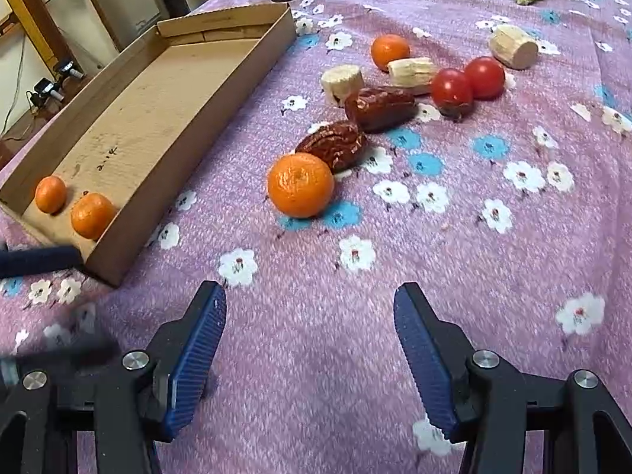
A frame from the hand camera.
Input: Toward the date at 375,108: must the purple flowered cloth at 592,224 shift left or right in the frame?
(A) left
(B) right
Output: (A) left
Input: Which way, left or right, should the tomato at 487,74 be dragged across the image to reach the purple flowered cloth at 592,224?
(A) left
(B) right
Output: (B) right
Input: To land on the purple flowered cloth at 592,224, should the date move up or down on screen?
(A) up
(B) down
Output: (B) down
